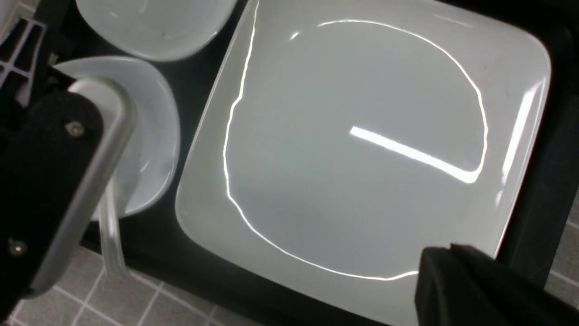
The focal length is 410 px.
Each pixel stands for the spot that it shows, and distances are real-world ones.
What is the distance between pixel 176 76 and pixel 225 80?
45 millimetres

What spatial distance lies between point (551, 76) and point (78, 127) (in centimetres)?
32.2

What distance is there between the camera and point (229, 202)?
0.328m

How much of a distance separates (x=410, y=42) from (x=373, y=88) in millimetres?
47

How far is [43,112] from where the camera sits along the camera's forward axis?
0.147 meters

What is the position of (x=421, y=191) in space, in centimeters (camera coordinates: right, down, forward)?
(9.6, 1.6, 31.8)

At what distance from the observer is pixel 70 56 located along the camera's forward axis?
0.345 meters

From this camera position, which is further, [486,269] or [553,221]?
[553,221]

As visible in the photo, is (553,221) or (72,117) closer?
(72,117)

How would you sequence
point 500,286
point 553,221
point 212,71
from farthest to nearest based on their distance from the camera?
point 212,71
point 553,221
point 500,286

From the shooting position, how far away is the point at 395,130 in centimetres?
32.4

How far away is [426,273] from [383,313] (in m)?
0.228

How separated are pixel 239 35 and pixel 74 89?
0.642 feet

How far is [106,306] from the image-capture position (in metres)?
0.338

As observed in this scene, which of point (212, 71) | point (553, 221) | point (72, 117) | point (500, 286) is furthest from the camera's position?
point (212, 71)

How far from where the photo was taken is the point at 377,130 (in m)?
0.325

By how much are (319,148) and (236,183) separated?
0.072 metres

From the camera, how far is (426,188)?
31.8cm

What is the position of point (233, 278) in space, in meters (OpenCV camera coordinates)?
(-0.051, 0.086, 0.328)

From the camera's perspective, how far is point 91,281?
1.119 feet

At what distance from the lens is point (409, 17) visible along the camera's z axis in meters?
0.325

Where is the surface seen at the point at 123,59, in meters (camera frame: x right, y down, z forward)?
(-0.136, -0.087, 0.322)

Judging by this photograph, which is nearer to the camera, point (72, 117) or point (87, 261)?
point (72, 117)
